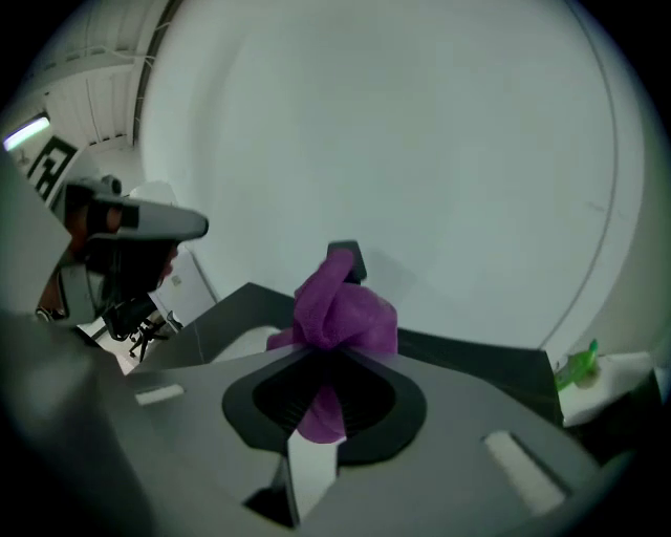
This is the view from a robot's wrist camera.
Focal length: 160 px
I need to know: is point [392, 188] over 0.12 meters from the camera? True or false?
True.
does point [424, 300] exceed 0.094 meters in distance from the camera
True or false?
True.
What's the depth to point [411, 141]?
0.141 meters.
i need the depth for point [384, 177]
0.176 meters.
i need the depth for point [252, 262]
0.404 meters.
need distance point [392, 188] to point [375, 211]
0.037 meters.
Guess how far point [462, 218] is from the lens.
0.154 meters.
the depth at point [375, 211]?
0.201 meters.
